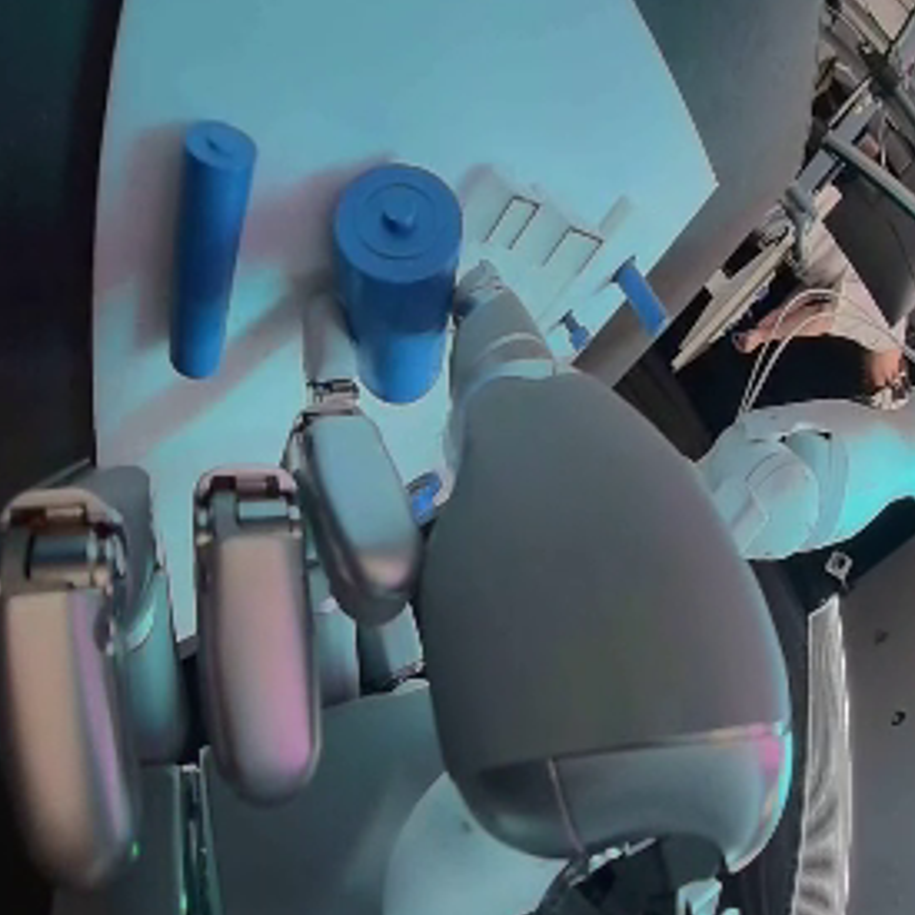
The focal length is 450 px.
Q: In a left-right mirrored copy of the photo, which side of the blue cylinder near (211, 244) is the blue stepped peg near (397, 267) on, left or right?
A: left
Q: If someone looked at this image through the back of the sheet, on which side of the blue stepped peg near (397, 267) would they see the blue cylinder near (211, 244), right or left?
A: right
